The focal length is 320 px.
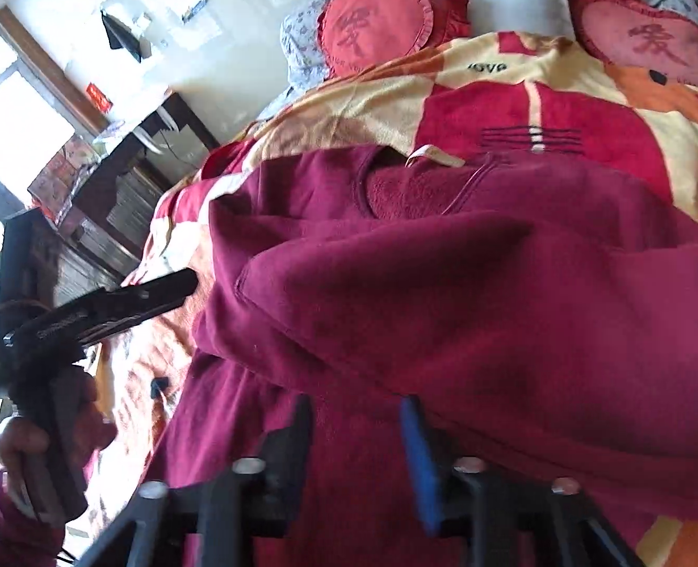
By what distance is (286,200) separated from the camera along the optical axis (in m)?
0.277

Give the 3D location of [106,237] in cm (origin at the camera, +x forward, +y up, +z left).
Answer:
(121.1, 25.9, 114.4)

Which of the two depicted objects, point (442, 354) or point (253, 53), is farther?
point (253, 53)

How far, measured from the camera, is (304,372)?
0.652ft

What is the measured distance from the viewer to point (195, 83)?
132.5 cm

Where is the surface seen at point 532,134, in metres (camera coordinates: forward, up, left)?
(0.257, 0.152, -0.177)

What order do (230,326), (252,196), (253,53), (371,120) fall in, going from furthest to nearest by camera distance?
(253,53)
(371,120)
(252,196)
(230,326)

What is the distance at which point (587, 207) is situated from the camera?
0.454ft

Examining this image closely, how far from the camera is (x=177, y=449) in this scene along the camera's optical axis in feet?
0.740

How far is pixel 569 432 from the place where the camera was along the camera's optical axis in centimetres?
10.4

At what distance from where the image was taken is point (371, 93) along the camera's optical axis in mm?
364

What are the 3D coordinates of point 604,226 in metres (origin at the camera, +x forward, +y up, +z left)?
(0.129, 0.035, -0.133)

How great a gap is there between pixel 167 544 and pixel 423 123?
394 millimetres

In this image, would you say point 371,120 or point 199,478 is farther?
point 371,120

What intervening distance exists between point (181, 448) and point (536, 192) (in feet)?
1.056

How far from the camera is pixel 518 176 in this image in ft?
0.552

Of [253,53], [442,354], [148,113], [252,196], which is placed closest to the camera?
[442,354]

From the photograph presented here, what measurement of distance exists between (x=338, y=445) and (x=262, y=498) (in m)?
0.112

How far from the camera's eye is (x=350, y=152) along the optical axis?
10.50 inches

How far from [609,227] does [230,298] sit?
269mm

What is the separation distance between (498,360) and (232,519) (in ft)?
0.401

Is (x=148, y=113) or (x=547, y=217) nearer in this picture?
(x=547, y=217)

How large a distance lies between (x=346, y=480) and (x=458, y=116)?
36.2 cm
